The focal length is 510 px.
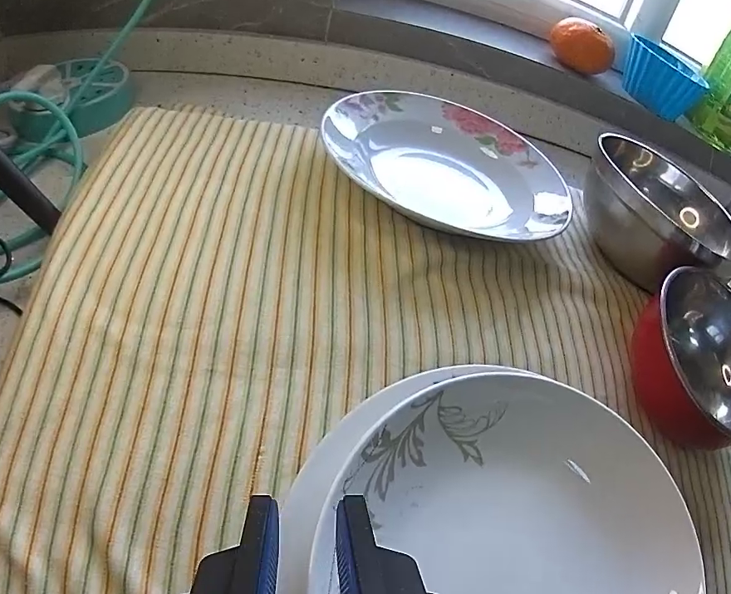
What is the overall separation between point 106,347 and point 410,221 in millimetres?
195

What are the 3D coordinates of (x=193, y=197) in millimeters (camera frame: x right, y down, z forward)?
(-103, -63, 296)

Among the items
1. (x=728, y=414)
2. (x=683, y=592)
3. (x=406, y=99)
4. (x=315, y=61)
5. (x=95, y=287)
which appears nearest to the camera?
(x=683, y=592)

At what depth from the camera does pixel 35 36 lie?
412mm

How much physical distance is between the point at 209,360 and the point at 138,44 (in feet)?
1.292

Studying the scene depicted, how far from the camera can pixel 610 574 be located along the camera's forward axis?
186 millimetres

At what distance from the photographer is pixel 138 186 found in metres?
0.294

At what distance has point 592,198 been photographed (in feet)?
1.129

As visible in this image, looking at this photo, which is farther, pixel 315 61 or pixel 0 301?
pixel 315 61

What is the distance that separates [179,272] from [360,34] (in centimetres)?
34.6

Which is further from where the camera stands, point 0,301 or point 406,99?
point 406,99

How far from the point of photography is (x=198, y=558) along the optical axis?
0.560ft

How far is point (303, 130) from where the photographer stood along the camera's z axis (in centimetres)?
37.8

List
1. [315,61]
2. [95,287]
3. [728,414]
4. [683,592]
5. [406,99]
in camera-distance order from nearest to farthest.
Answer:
[683,592], [95,287], [728,414], [406,99], [315,61]

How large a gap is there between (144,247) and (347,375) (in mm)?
132

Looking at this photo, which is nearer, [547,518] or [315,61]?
[547,518]

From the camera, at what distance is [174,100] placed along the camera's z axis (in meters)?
0.434

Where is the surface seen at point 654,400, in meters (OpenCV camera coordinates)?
(0.166, 0.051, 0.254)

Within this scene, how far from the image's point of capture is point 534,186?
0.363m

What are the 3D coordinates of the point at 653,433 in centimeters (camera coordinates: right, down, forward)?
(17.8, 7.5, 26.8)

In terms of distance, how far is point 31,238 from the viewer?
28.7 cm

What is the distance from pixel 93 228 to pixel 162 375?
0.354ft

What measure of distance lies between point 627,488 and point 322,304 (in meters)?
0.176
